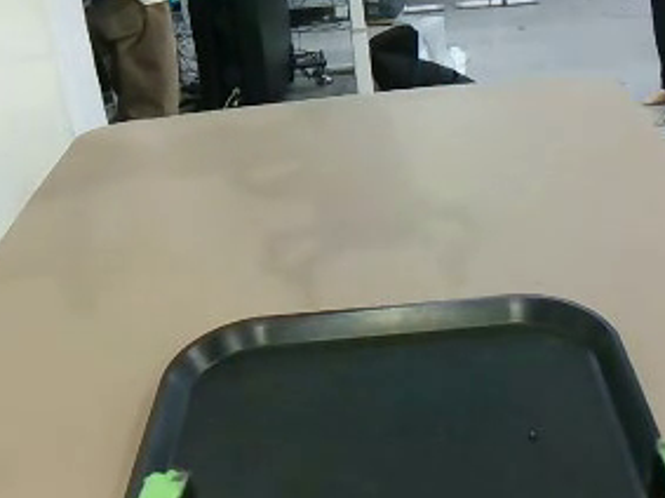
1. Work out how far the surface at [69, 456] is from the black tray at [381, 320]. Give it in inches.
7.7 inches
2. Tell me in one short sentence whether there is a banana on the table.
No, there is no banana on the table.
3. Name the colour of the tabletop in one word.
Beige
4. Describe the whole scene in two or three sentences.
A dark, empty-looking tray with rounded corners sits on a light brown table, with bits of green at the lower edges of the view. Beyond the table there is a grey floor, and a person in brown trousers appears to be standing at the upper left. Dark objects and some cables can also be seen in the background.
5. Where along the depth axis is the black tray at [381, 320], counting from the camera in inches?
20.0 inches
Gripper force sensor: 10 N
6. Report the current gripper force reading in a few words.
10 N
